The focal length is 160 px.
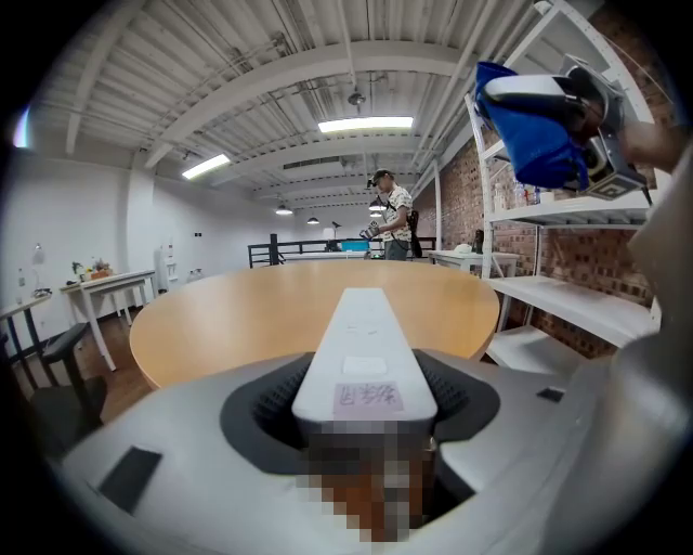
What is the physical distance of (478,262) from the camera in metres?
1.084

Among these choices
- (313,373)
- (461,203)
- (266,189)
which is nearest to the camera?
(313,373)

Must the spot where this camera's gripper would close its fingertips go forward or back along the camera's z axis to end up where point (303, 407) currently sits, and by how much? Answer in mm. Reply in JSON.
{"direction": "back", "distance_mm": 54}

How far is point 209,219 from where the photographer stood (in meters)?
2.820

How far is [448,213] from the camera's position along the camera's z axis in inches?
101.36

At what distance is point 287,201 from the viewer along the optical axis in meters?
4.230

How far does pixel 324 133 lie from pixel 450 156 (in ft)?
6.963

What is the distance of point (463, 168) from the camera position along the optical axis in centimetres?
188.9

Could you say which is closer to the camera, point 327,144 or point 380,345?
point 380,345

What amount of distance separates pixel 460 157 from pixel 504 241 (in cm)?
150.3

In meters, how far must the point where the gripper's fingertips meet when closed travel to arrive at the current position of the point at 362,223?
4.313

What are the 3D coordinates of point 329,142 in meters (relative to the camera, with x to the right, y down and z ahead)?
(-0.430, -2.284, 2.372)

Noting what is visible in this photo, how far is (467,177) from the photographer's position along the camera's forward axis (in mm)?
1857

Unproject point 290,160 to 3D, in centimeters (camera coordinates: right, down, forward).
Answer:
(-118.6, -210.6, 257.4)

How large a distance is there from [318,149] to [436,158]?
219.7 centimetres

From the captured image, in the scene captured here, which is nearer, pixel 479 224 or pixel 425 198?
pixel 479 224

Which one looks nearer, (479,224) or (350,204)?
(479,224)

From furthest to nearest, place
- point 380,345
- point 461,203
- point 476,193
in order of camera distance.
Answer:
point 461,203, point 476,193, point 380,345

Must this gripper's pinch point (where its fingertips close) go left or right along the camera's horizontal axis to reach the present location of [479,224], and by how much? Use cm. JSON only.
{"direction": "right", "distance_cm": 163.5}

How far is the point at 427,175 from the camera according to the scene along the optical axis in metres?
3.003

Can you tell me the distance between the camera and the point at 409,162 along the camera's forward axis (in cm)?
299.6

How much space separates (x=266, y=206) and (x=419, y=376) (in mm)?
5393

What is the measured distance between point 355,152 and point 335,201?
181.3cm

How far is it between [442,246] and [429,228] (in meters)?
0.680

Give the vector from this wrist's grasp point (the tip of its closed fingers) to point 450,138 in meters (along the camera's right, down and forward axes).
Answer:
(1.550, -2.252, 1.843)

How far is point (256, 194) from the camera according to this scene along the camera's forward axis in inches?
150.11

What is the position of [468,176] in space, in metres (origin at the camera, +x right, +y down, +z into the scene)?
(1.604, -1.383, 1.827)
